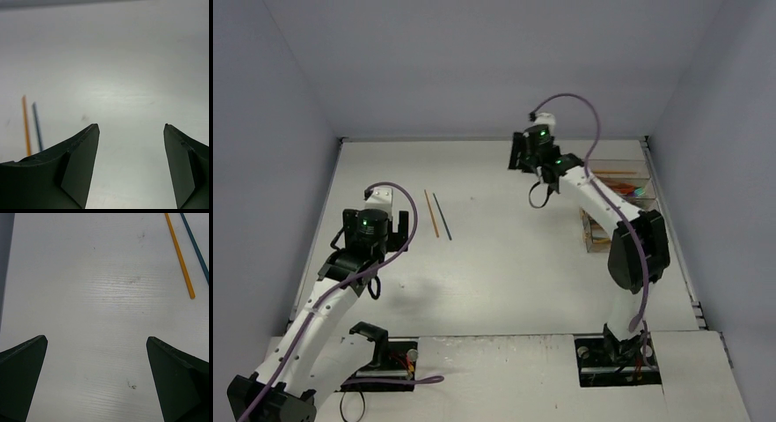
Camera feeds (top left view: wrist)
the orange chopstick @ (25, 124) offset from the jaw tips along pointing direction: 5.1 in
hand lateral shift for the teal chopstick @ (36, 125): 8.1 in to the left
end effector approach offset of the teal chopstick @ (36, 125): 4.9 in
